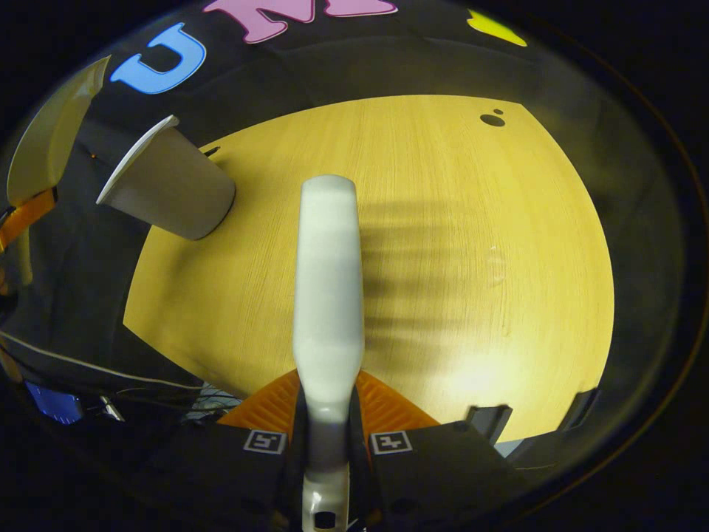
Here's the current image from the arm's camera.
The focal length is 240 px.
viewer distance to point (166, 343): 0.357 metres.
depth of point (487, 202): 0.288 metres.
distance camera to point (136, 242): 0.535 metres.
greater camera distance (point (166, 319), point (433, 183)): Point (166, 319).
